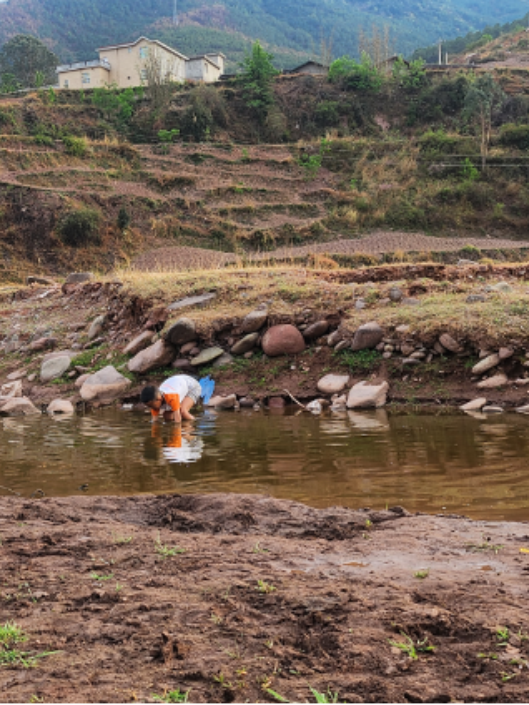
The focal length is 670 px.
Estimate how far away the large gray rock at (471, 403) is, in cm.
822.7
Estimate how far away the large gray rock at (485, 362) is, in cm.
865.6
